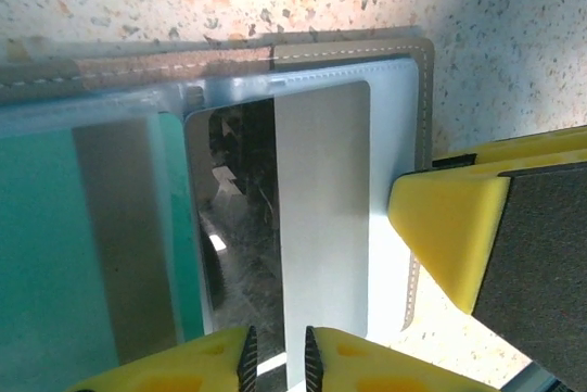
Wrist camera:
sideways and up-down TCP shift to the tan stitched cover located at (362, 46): 0.022 meters to the right and 0.056 meters up
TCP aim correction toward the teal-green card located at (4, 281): 0.052 meters to the left and 0.022 meters up
